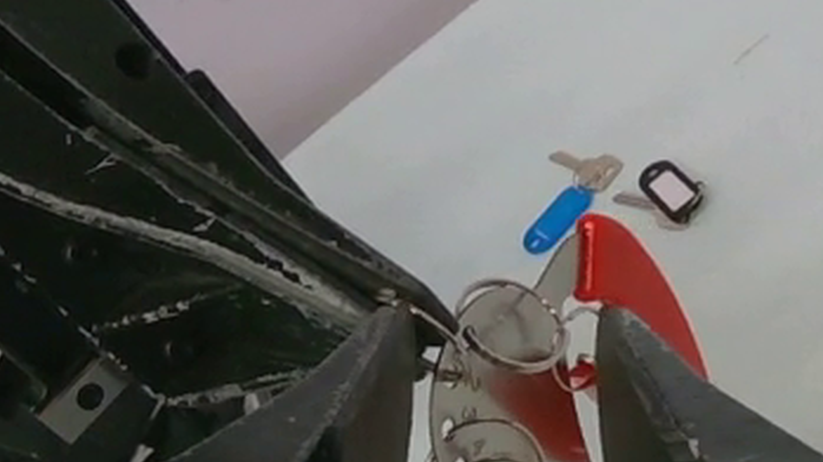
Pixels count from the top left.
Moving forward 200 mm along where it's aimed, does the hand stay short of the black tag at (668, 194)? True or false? true
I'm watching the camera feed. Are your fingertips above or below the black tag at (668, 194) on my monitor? below
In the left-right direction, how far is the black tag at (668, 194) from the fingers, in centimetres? 8.4 cm right
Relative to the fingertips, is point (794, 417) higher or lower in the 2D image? lower
